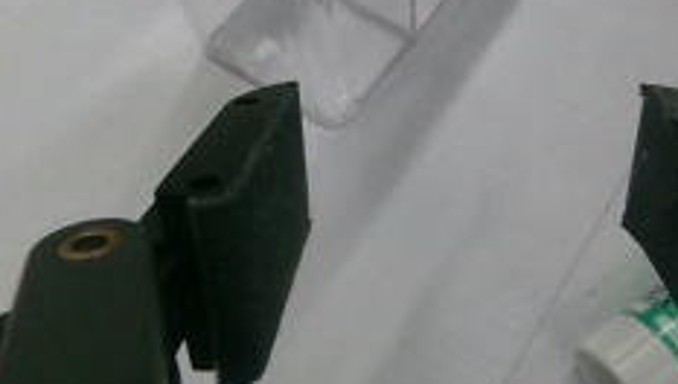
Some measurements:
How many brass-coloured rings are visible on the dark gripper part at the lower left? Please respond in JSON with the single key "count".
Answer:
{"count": 1}
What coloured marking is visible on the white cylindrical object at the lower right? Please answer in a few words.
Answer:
A green band with white markings
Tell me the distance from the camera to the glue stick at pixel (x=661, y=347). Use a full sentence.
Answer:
From the viewpoint of this photo, the glue stick at pixel (x=661, y=347) is 138 mm away.
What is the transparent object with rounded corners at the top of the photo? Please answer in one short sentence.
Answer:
It is a clear plastic container.
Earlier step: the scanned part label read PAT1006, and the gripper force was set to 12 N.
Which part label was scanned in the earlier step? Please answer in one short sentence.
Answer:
The scanned part label was PAT1006.
